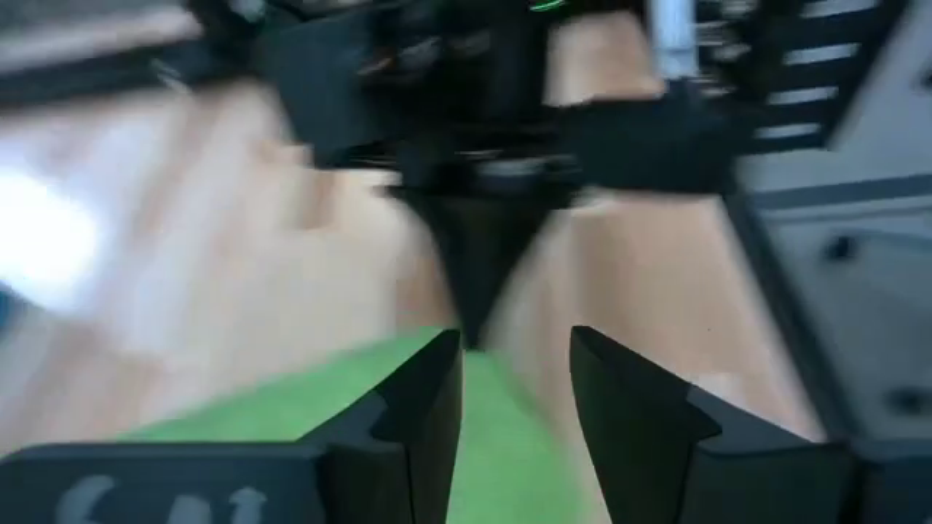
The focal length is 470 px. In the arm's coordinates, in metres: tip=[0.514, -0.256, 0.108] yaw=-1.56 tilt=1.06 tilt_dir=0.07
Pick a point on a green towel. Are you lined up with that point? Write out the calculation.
Green towel: at (516, 488)
Spot straight below the gripper: (527, 484)
Gap right in the image ~ -0.005 m
Gap up in the image ~ -0.001 m
Image right, in the arm's axes = (cos(yaw), sin(yaw)) = (cos(-1.56), sin(-1.56)) = (0.011, -1.000)
Image up, in the arm's axes = (-sin(yaw), cos(yaw)) = (1.000, 0.011)
Move = gap right * image right + gap up * image up = -0.005 * (0.011, -1.000) + (-0.001) * (1.000, 0.011) = (-0.001, 0.005) m
New position = tip + move = (0.514, -0.256) + (-0.001, 0.005) = (0.513, -0.251) m
Distance to move = sqrt((-0.001)**2 + 0.005**2) = 0.005 m
Lined up (within 0.02 m)? 0.005 < 0.02, so yes
